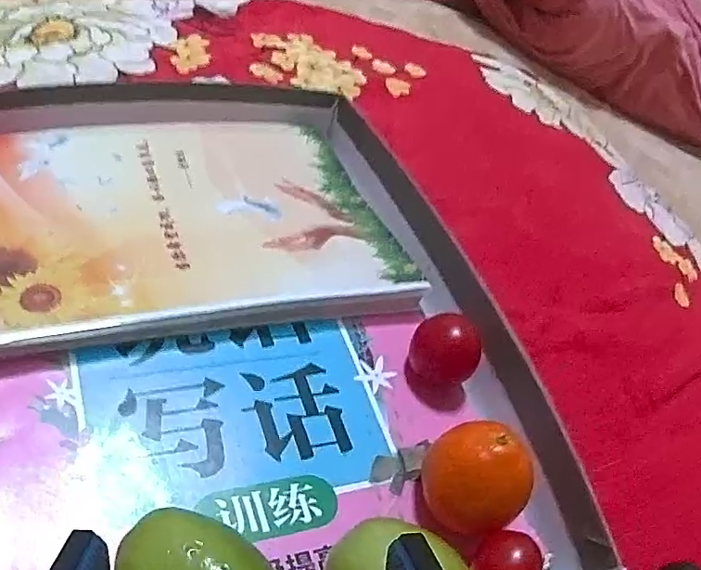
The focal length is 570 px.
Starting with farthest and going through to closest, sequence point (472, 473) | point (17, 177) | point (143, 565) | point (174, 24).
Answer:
point (174, 24) > point (17, 177) > point (472, 473) > point (143, 565)

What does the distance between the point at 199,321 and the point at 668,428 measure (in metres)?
0.26

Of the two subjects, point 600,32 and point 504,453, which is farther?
point 600,32

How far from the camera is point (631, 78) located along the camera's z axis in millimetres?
647

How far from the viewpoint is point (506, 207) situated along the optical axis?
357mm

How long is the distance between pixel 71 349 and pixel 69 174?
0.329 feet

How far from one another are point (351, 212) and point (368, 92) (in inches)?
5.68

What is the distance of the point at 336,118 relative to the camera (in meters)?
0.35

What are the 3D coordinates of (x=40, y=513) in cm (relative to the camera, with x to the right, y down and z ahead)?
(-9.7, 7.0, 15.0)

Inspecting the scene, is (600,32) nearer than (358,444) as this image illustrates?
No

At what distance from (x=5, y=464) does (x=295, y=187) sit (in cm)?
19.6

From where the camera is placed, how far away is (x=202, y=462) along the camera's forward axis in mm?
183

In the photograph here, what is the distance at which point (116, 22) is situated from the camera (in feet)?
1.22

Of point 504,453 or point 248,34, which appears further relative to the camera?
point 248,34

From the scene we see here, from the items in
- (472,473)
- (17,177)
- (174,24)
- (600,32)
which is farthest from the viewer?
(600,32)

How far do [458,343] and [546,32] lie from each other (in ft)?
1.79

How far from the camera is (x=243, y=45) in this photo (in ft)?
1.29

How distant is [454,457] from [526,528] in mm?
56

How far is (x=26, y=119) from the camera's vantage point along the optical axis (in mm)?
260

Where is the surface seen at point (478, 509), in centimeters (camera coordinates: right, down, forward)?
(4.6, 7.4, 18.2)

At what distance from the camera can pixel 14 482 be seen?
0.15m

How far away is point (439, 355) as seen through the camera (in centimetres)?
23.1

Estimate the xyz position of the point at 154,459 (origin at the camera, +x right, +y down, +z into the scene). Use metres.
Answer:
(-0.065, 0.058, 0.177)
